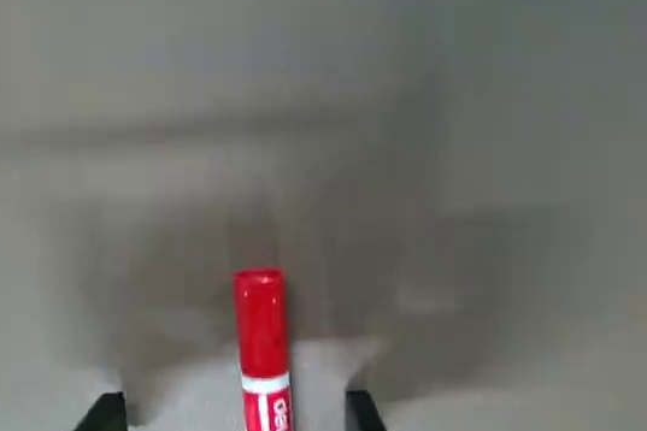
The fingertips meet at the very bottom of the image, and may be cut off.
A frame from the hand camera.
Query: Determine how far the end effector tips are from the whiteboard marker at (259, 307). Give it in inches.
Result: 1.8
